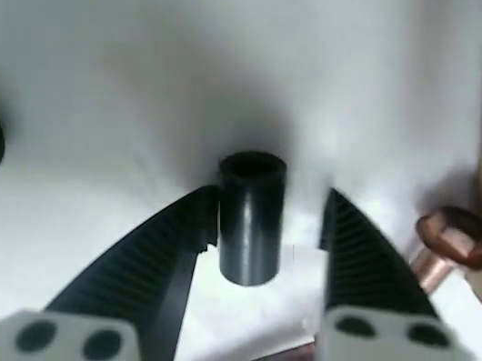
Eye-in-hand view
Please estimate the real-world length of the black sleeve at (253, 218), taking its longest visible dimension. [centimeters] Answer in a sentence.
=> The physical length of the black sleeve at (253, 218) comes to roughly 4.3cm.
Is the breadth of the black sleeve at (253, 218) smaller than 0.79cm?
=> No.
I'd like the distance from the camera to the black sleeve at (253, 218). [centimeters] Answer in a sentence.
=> From where the picture was taken, the black sleeve at (253, 218) is about 11.8cm away.
